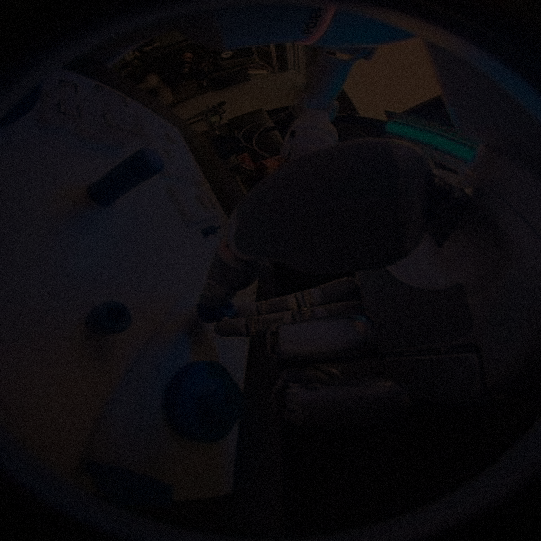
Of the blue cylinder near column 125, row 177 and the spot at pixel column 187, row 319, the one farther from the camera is the spot at pixel column 187, row 319.
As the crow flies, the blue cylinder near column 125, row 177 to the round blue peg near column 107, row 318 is 7 cm.
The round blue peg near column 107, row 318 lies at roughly 4 cm from the camera.
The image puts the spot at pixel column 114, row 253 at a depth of 7 cm.
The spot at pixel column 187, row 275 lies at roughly 13 cm from the camera.
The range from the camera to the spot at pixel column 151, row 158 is 6 cm.
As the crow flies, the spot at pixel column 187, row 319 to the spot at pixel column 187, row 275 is 4 cm.
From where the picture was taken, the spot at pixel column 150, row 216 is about 11 cm away.
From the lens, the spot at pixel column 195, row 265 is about 16 cm away.
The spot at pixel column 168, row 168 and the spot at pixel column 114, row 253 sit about 15 cm from each other.
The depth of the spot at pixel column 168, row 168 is 15 cm.
